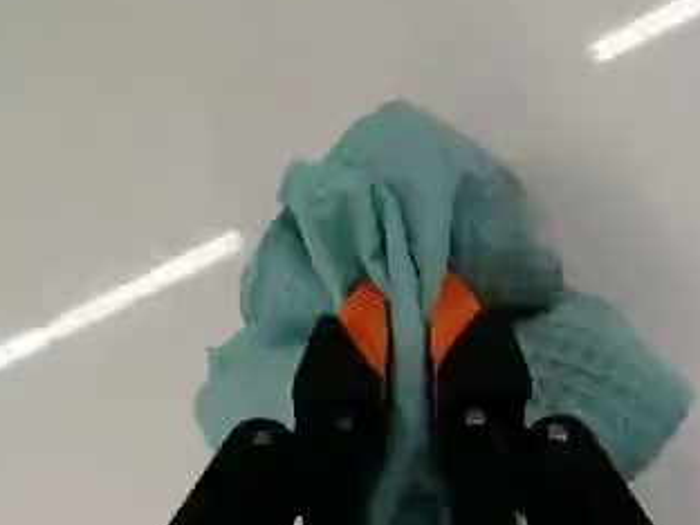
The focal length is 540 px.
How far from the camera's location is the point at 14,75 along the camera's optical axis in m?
0.424

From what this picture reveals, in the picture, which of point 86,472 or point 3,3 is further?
point 3,3

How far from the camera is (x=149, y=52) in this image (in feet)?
1.289

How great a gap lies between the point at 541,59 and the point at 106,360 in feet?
1.066

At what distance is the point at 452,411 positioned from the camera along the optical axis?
0.421ft

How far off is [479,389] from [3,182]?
0.405 meters

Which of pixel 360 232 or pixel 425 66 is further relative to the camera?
pixel 425 66

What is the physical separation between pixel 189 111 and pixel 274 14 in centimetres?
8.9

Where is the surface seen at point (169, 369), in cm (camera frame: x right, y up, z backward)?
(-10.8, -6.3, -34.6)

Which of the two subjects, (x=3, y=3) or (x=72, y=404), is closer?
(x=72, y=404)

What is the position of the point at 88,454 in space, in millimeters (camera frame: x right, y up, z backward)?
(-155, -113, -352)

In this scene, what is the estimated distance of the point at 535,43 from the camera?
0.979ft

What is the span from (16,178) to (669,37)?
0.442 metres

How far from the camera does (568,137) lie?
0.285 metres

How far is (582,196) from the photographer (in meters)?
0.279

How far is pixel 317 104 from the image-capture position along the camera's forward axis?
34.2 cm

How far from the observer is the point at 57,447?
35.8cm
